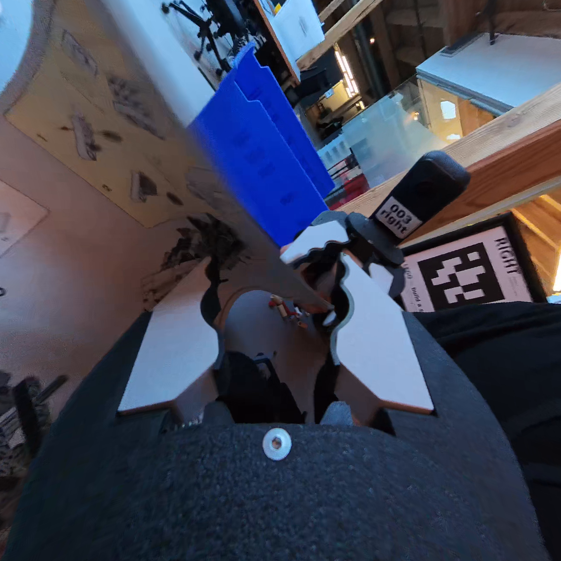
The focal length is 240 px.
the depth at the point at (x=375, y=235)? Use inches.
About 9.3 inches

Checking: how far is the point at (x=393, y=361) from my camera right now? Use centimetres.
About 7.2 centimetres

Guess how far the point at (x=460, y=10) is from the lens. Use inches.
About 140.8 inches

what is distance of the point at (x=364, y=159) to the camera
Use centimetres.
About 404.8 centimetres

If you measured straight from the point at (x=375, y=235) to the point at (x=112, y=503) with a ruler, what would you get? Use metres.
About 0.246 metres

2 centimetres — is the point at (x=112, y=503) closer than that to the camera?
No

